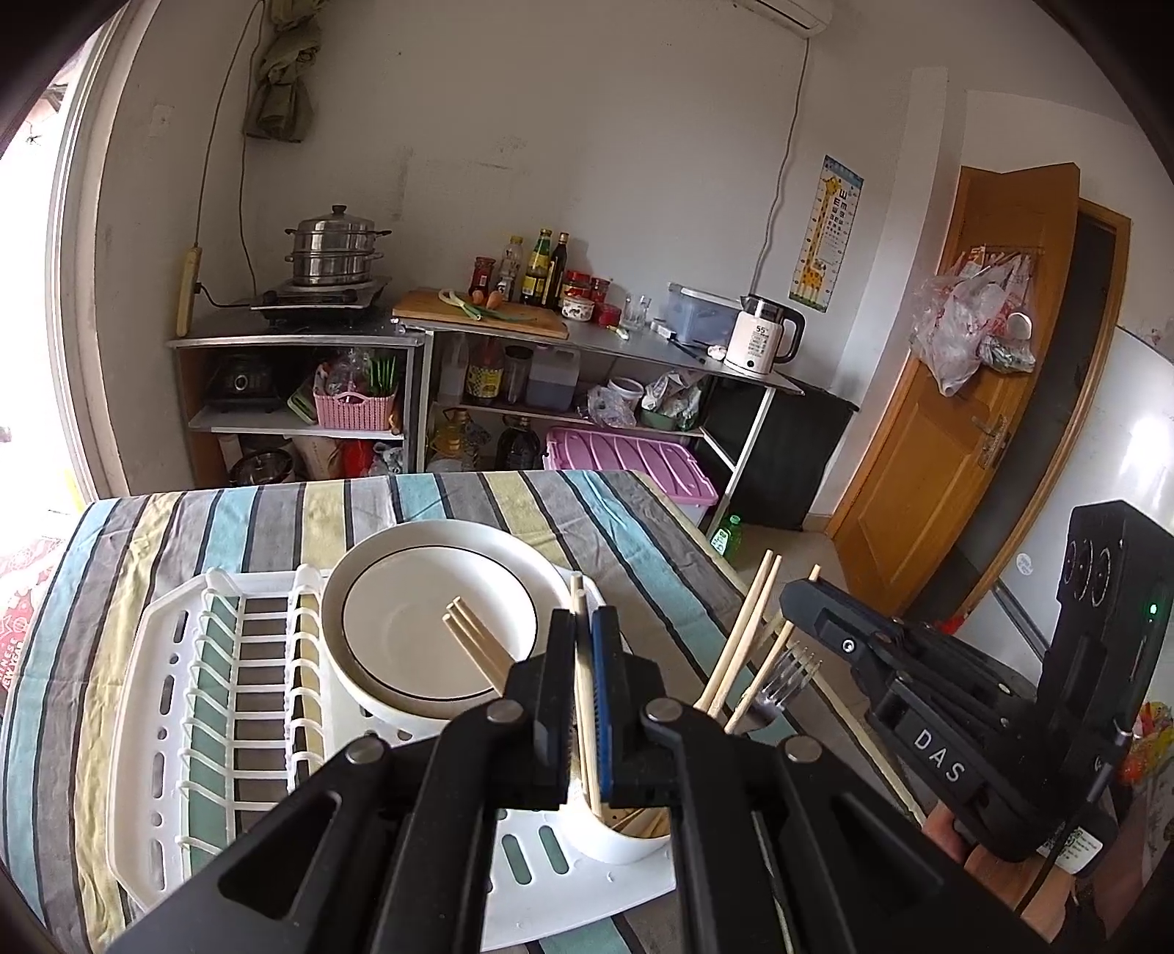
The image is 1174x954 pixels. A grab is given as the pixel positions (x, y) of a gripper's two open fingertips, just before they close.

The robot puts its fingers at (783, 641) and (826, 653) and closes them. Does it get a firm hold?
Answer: No

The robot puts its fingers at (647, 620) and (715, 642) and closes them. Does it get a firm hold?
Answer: No

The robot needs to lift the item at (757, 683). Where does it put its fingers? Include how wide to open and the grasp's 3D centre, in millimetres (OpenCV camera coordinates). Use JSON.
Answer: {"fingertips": [[728, 685], [778, 691]], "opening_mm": 28, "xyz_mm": [81, 86, 188]}

